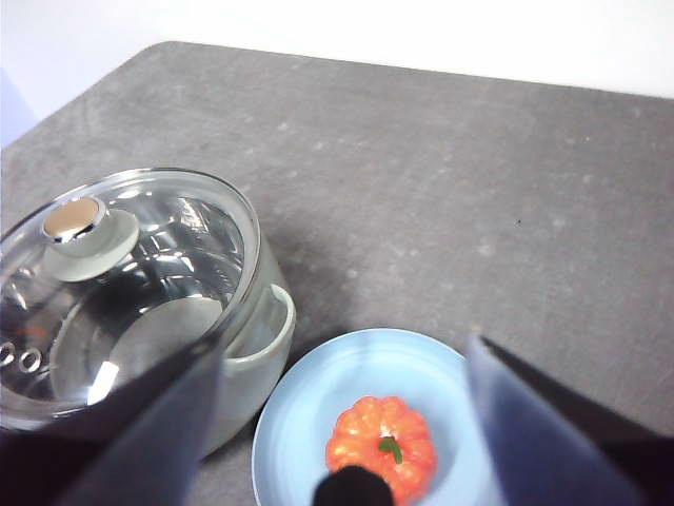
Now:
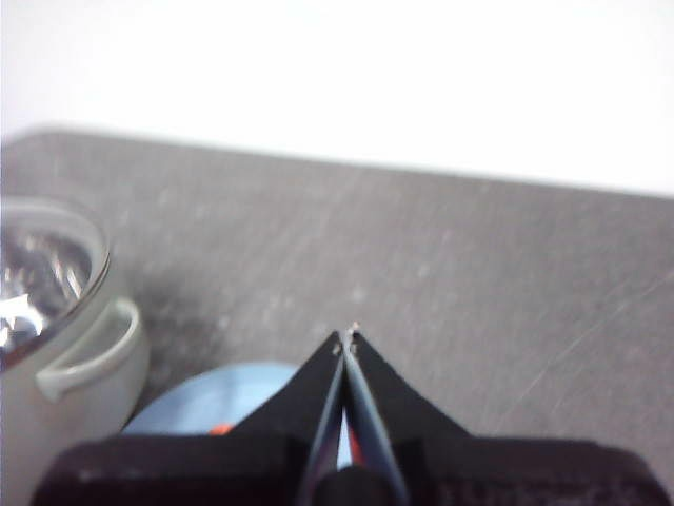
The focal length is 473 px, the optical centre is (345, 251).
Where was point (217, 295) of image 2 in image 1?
[344, 243]
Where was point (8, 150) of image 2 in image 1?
[132, 67]
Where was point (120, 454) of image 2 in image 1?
on the gripper
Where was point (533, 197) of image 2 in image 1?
out of view
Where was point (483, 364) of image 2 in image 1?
[622, 339]
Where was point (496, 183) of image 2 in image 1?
[651, 105]
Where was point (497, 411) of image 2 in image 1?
[634, 393]
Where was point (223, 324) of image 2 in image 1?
[352, 274]
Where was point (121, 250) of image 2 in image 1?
[251, 190]
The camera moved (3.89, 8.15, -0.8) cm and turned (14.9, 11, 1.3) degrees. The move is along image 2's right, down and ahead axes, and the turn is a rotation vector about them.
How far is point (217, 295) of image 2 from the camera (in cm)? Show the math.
Same point in image 1: (344, 243)
Lens distortion: small
With the camera's turn undone = (344, 243) rotated by (-14.9, -11, -1.3) degrees = (251, 371)
Parallax in y = 371 - 295 = 76 px
Pixels from centre = 371 - 251 = 120 px
Depth = (focal length * move down - pixels from centre * move ahead) / parallax = (473 * 8.15 - 120 * (-0.8)) / 76 = (3854.95 - (-96)) / 76 = 3950.95 / 76 = 52.0 cm
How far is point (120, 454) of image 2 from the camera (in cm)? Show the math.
Same point in image 1: it moves with the camera, so can't triangulate
Estimated depth ~ 5.4 cm
